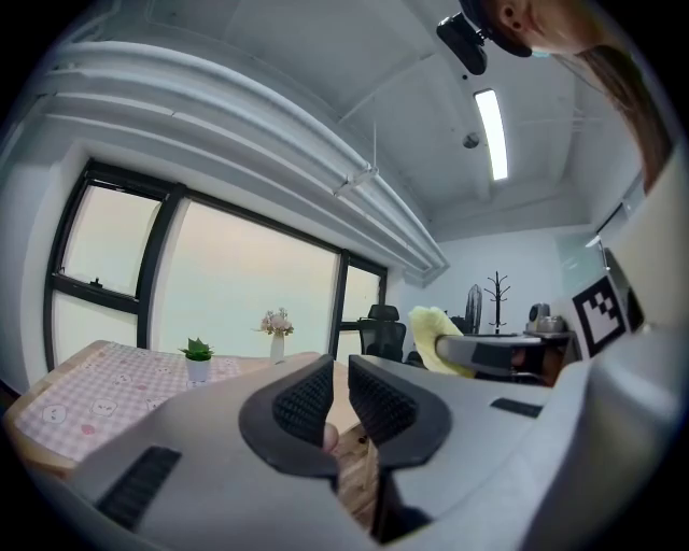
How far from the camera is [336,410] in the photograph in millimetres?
500

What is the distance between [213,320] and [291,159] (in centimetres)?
129.0

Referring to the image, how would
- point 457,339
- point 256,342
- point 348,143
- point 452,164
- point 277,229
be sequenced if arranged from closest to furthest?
1. point 457,339
2. point 256,342
3. point 277,229
4. point 348,143
5. point 452,164

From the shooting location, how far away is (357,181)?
3.464ft

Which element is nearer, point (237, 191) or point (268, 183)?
point (237, 191)

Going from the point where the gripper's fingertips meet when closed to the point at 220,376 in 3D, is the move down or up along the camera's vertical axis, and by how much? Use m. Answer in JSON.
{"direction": "down", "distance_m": 0.391}

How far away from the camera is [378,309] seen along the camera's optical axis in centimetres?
178.1

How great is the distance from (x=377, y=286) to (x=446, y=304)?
135.1cm

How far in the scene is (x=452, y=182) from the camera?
222.6cm

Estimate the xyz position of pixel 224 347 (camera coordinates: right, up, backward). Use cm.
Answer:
(-95.0, -57.3, -105.5)

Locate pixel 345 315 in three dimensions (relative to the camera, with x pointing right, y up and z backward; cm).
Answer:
(0.9, -49.3, -191.8)

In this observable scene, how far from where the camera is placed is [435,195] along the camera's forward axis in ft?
8.681

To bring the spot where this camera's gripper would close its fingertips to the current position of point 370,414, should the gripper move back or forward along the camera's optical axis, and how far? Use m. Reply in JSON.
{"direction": "back", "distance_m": 0.033}

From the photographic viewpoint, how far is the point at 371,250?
1868mm

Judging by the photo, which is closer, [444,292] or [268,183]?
[268,183]

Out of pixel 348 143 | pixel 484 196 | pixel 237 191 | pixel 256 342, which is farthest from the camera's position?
pixel 484 196

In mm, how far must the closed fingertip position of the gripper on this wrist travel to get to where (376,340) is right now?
1714

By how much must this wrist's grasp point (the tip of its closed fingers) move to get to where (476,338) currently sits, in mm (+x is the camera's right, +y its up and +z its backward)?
(118, -7, -15)

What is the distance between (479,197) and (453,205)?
0.532 m

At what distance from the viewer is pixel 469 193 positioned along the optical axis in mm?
2330

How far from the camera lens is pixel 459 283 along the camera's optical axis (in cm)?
249.2

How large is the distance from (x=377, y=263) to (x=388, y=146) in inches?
65.94

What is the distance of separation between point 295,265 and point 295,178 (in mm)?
792

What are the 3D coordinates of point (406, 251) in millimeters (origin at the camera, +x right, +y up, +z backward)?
(926, 356, -2317)

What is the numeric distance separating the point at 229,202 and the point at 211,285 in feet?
2.216

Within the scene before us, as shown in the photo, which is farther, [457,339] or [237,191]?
[237,191]

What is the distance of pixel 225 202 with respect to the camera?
106.8cm
